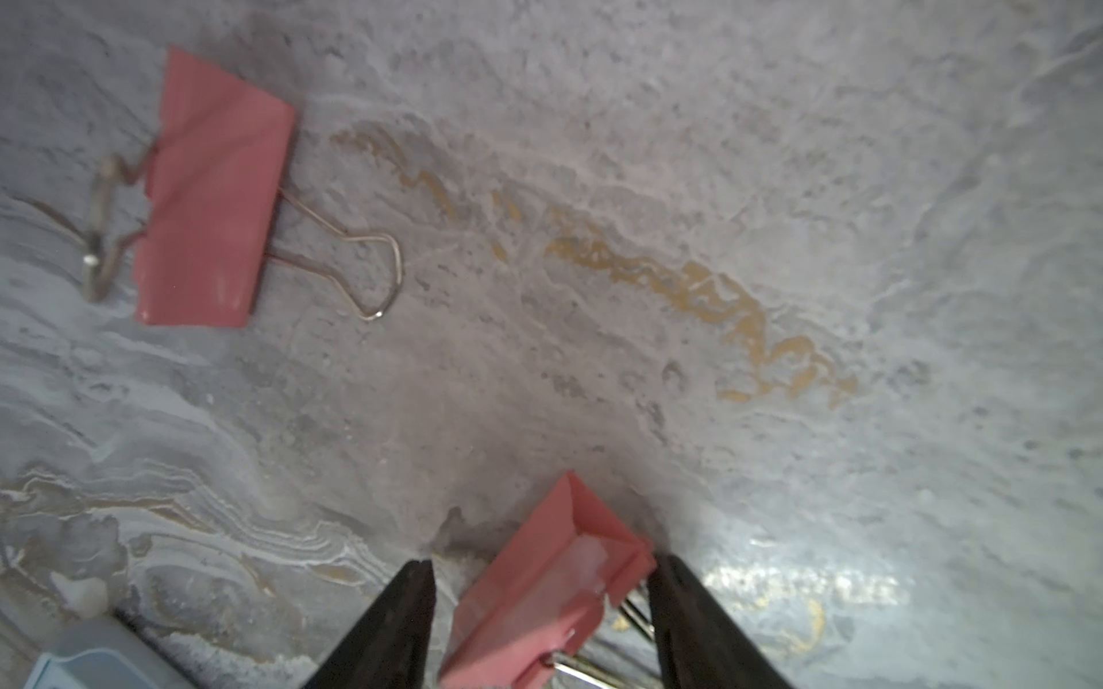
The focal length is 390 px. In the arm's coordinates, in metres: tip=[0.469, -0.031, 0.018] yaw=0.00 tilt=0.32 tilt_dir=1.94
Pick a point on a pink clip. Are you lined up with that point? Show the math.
Pink clip: at (537, 595)
Going straight down, the gripper lands at: (542, 570)
Gap right in the image ~ 0.001 m
Gap up in the image ~ 0.004 m
Image right, in the arm's axes = (cos(yaw), sin(yaw)) = (cos(0.00), sin(0.00)) = (1.000, 0.000)
Image up, in the arm's axes = (-sin(yaw), cos(yaw)) = (0.000, 1.000)
Move = gap right * image right + gap up * image up = 0.001 * (1.000, 0.000) + 0.004 * (0.000, 1.000) = (0.001, 0.004) m
New position = tip + move = (0.469, -0.031) + (0.001, 0.004) = (0.470, -0.027) m
Length of the move = sqrt(0.001**2 + 0.004**2) = 0.004 m
Lined up (within 0.02 m)? 0.004 < 0.02, so yes
